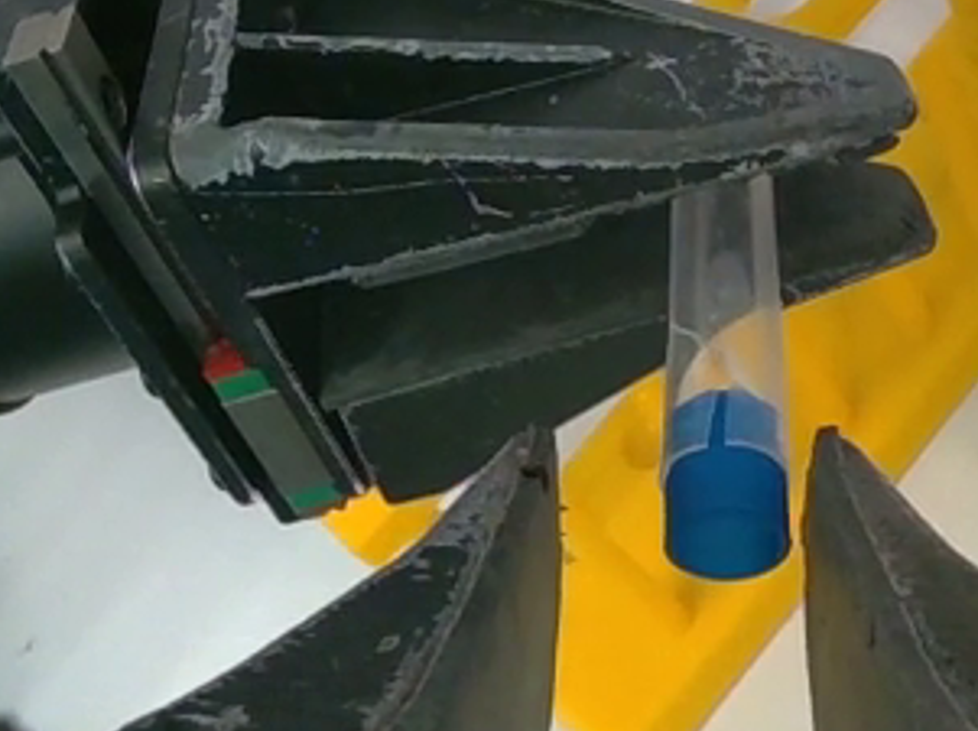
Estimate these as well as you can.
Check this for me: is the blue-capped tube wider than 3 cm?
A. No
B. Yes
A
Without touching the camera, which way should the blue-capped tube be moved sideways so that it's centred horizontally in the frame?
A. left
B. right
A
